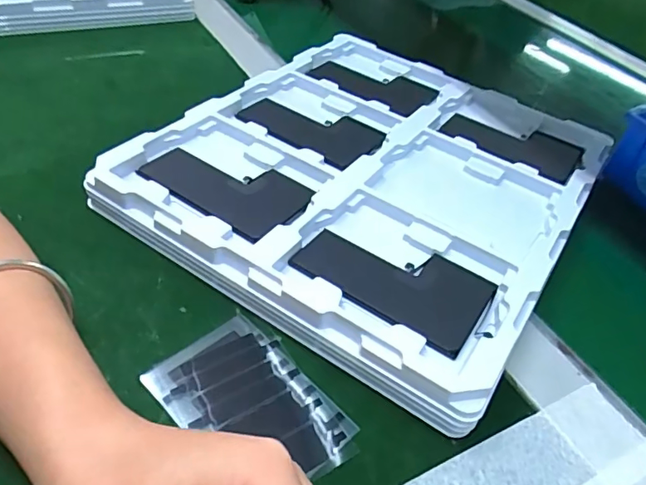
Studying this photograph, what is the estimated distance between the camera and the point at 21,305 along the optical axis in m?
0.22

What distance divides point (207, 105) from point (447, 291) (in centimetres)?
24.0

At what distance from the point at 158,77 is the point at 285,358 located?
0.34 m

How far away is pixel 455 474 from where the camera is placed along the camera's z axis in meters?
0.25

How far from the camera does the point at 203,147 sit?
393 millimetres

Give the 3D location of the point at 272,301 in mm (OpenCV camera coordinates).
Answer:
(-28, 33, 290)

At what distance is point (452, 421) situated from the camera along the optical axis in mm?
256

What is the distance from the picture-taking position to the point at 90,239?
33.9 centimetres

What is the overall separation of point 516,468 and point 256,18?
0.66m

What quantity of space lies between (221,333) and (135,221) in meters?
0.10

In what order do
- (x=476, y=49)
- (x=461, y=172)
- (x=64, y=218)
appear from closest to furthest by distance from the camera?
(x=64, y=218) → (x=461, y=172) → (x=476, y=49)

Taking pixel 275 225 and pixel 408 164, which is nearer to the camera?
pixel 275 225

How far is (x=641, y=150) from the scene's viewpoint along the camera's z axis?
413 millimetres

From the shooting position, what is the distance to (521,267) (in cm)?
31.6

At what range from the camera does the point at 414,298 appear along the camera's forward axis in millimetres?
297

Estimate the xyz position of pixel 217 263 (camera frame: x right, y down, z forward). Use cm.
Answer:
(-6.2, 1.3, 30.8)

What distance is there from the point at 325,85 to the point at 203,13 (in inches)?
10.22

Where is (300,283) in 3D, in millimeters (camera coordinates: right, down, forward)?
(-13, 24, 302)

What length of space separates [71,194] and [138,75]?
0.19m

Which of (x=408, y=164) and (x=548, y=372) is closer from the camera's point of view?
(x=548, y=372)

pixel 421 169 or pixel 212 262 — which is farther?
pixel 421 169

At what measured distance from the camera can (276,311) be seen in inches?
11.54

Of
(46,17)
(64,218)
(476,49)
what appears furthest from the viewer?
(476,49)
